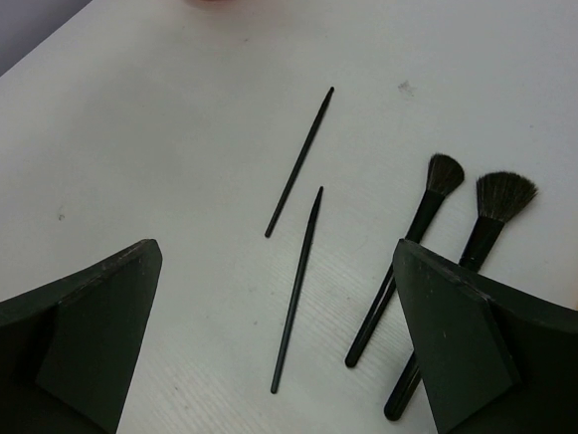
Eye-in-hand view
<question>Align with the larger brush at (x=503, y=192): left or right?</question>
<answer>right</answer>
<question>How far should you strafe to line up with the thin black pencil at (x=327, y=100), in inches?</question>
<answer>1.9 in right</answer>
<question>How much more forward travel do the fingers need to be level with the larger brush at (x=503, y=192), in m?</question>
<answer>0.102 m</answer>
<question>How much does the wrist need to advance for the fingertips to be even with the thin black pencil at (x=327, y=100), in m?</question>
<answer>0.229 m</answer>
